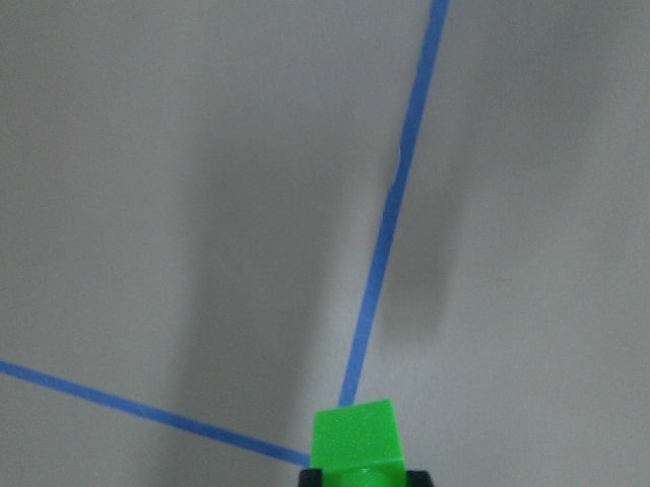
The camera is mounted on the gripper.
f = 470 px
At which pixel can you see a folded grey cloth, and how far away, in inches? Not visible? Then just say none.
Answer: none
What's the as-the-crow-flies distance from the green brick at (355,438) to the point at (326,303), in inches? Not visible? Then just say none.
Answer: 5.7 inches
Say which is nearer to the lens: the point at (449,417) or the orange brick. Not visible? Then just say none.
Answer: none
